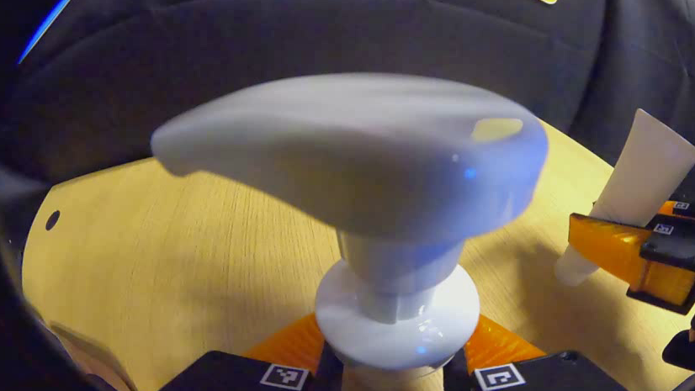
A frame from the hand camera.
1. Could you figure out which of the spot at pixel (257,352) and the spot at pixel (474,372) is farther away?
spot at pixel (257,352)
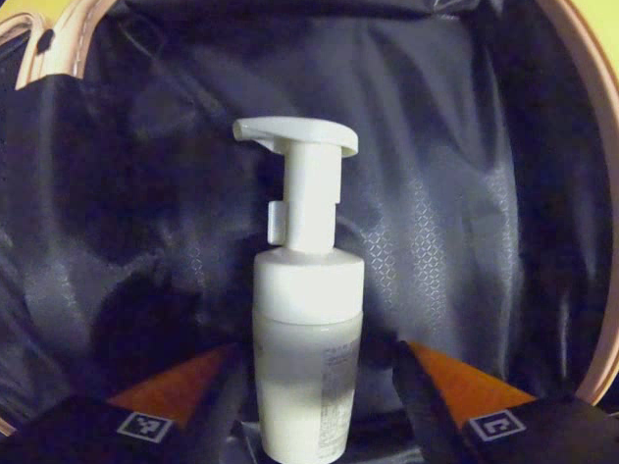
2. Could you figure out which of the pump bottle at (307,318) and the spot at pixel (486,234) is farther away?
spot at pixel (486,234)
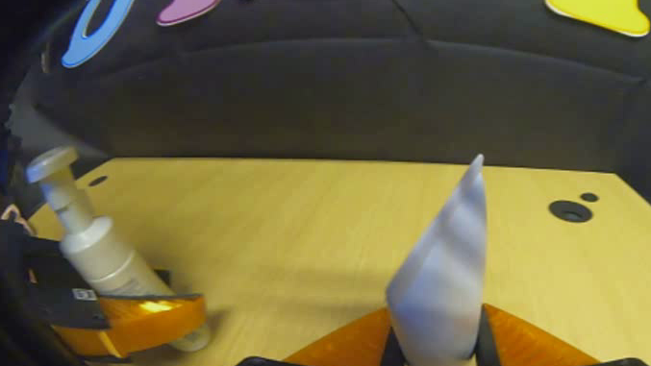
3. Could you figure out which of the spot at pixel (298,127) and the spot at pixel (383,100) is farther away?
spot at pixel (298,127)
